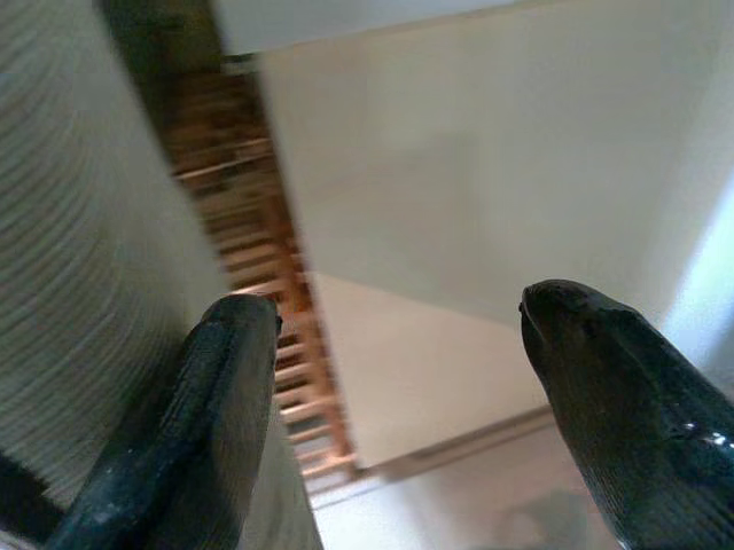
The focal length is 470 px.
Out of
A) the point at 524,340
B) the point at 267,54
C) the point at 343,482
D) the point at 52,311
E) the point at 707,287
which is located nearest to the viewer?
the point at 52,311

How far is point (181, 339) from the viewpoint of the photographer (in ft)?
0.282

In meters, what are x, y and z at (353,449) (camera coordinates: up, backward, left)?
(-0.294, -0.746, 0.019)

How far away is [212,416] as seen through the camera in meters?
0.061

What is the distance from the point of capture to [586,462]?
0.078 meters

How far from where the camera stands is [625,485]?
68mm

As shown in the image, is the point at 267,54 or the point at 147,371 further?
the point at 267,54

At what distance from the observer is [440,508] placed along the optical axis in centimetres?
81.6

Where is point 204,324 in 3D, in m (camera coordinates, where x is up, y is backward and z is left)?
(-0.009, -0.076, 0.026)

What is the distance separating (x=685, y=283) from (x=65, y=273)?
2.580ft

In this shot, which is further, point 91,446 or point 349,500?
point 349,500

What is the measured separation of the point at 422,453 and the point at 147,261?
812mm

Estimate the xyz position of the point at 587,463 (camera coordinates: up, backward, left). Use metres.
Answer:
(-0.033, -0.077, -0.037)

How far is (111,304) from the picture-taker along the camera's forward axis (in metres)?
0.069

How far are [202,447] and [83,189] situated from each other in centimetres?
4.0

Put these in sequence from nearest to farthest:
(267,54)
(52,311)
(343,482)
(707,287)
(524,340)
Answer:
(52,311) < (524,340) < (267,54) < (707,287) < (343,482)

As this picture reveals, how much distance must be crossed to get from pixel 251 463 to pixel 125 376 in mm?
25

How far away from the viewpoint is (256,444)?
0.079m

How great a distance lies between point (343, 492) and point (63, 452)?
869 millimetres

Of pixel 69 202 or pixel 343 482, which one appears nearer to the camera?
pixel 69 202

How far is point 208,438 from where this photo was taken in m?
0.059

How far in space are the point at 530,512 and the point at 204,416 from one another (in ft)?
2.973

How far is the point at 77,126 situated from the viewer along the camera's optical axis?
6.7 cm
